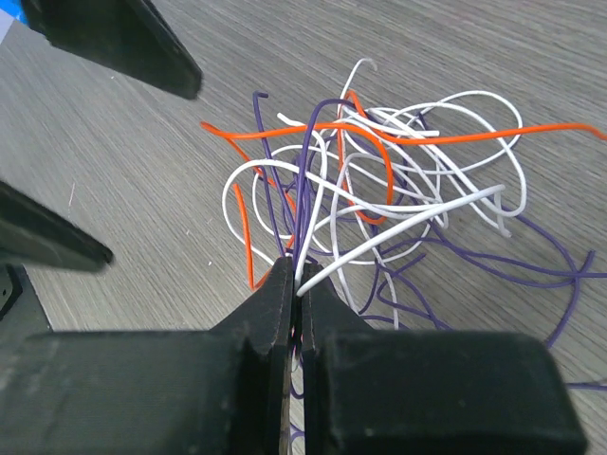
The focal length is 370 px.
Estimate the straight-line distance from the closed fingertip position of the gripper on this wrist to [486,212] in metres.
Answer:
0.11

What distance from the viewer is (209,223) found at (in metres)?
0.28

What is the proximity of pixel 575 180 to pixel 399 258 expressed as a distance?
93 millimetres

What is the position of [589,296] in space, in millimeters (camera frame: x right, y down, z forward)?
(131, 32, 169)

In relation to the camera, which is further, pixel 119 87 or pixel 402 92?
pixel 119 87

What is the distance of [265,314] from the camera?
89 millimetres

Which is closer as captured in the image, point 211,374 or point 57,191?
point 211,374

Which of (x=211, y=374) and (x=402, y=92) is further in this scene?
(x=402, y=92)

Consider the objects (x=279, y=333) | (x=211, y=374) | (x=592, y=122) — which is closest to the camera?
(x=211, y=374)

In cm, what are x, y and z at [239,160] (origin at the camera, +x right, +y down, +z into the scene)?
(-4.9, -5.0, 27.7)

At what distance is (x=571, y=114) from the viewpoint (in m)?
0.18

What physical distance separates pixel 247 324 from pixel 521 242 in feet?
0.52

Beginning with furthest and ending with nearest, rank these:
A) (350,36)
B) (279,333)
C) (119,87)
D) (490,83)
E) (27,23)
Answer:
(119,87)
(350,36)
(490,83)
(27,23)
(279,333)

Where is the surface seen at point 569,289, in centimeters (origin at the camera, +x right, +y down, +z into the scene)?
(12.5, 2.9, 17.3)

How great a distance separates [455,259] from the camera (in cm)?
19.8

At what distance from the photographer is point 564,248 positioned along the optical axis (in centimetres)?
17.6

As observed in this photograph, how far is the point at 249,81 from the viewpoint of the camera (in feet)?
0.94

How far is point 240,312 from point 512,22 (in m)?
0.22

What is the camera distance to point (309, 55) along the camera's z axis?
10.38 inches

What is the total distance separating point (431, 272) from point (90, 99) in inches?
14.90

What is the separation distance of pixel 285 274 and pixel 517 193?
0.456ft

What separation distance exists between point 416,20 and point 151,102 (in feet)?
0.77

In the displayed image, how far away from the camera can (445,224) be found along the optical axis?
0.641 ft

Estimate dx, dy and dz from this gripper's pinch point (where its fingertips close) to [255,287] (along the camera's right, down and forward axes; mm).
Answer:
(-31, 23, 102)

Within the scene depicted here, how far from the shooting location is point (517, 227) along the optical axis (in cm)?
18.7

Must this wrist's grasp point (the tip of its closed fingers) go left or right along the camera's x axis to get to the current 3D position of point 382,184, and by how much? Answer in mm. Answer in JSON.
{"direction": "right", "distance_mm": 50}

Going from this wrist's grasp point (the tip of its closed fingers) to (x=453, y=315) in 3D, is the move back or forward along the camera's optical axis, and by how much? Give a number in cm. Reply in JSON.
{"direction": "forward", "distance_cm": 4.4}
